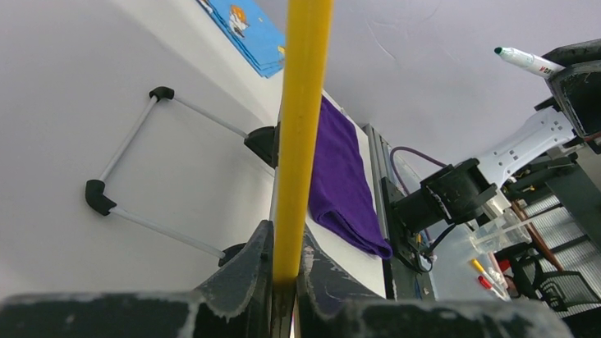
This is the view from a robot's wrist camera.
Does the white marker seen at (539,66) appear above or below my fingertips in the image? In the image, the white marker seen at (539,66) is above the fingertips.
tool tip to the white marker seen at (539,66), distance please The fingertips are 196mm from the white marker seen at (539,66).
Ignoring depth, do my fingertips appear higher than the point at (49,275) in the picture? Yes.
